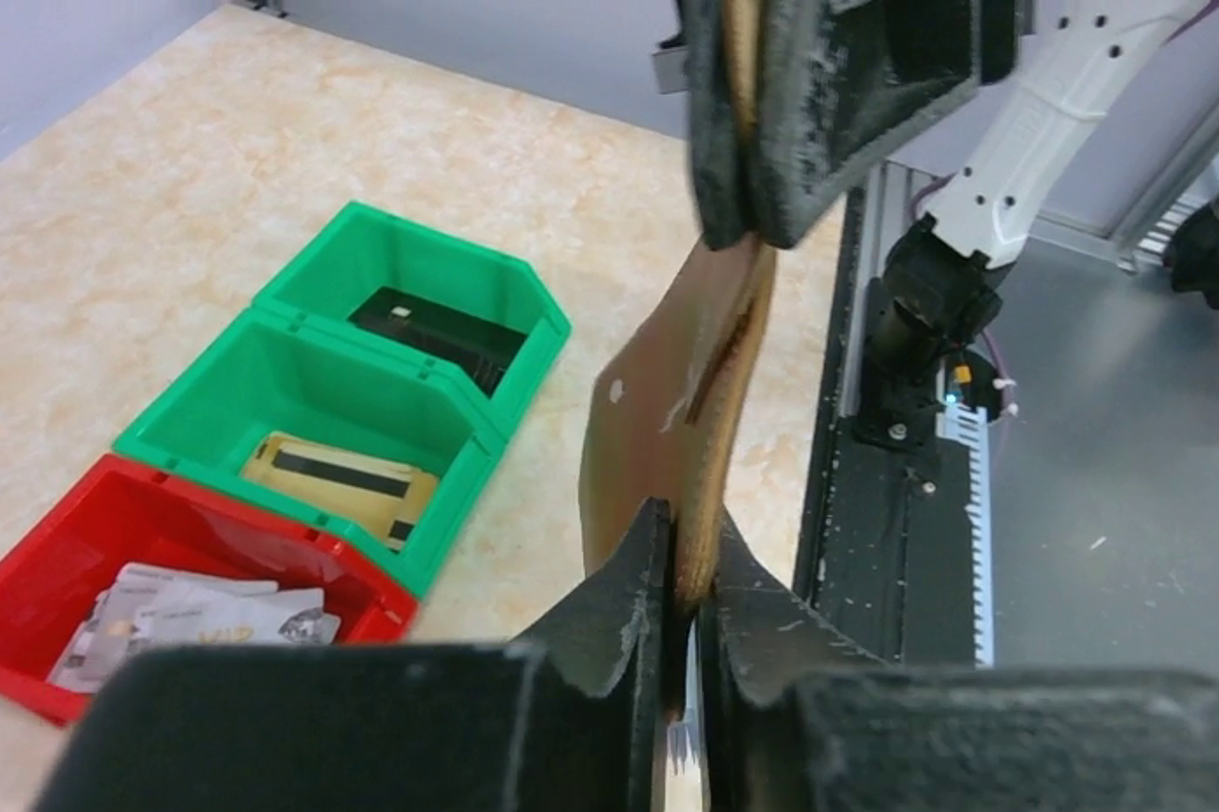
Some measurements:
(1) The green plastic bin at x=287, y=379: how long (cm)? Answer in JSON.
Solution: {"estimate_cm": 18.3}
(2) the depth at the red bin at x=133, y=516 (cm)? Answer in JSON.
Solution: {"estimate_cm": 42.8}
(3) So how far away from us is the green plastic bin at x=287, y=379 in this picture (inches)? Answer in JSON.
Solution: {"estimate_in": 20.1}
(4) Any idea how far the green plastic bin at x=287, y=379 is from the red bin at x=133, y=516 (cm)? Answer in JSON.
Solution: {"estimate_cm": 12.6}
